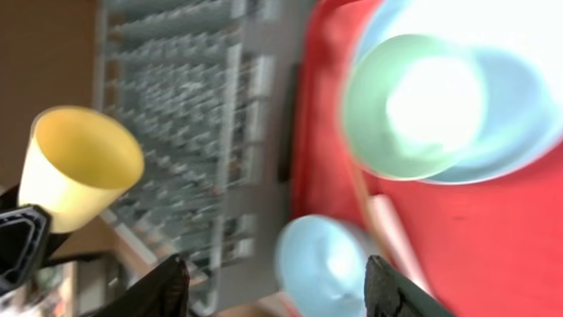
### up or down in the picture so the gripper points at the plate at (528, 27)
Up, in the camera frame.

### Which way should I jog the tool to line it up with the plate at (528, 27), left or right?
Right, that's it.

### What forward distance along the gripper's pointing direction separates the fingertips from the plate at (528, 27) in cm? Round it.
19 cm.

